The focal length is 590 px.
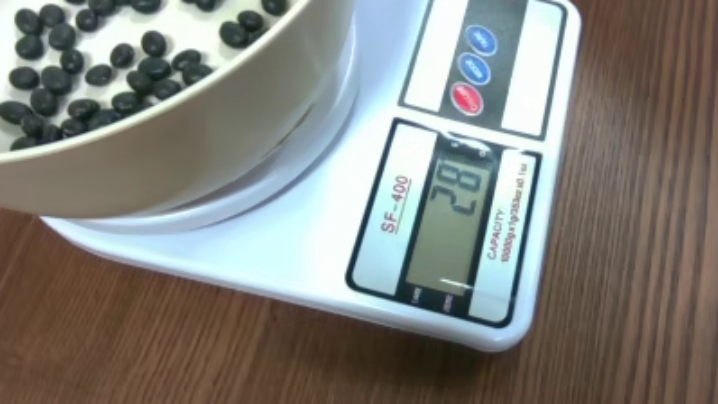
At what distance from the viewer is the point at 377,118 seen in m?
0.219

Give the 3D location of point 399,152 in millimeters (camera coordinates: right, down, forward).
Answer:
(15, -17, 212)

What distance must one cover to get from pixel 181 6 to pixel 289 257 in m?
0.109

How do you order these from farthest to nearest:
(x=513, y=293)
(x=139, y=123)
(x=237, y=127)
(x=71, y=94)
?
(x=71, y=94), (x=513, y=293), (x=237, y=127), (x=139, y=123)

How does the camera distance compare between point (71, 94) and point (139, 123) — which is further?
point (71, 94)

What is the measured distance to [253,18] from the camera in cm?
22.1

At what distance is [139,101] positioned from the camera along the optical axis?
8.32 inches

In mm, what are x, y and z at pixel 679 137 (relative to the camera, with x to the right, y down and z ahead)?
(127, -25, 227)

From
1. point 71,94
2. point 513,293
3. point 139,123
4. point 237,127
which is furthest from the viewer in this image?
point 71,94

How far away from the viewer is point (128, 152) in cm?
13.3

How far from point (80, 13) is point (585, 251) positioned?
20.8 cm

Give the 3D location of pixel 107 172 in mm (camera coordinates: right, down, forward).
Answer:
(-57, -7, 138)

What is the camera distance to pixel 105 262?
23.2cm

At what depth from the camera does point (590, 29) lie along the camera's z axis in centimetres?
25.6

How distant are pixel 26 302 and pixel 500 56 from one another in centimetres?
20.6

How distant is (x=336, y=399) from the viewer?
0.196 m

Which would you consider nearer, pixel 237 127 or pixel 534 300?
pixel 237 127

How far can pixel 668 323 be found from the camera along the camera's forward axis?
195mm

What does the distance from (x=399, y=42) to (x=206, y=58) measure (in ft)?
0.240

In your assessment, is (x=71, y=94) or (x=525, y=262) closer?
(x=525, y=262)

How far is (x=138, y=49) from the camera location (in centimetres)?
22.6

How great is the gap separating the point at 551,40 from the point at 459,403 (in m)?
0.145

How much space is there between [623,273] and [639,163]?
0.047 metres
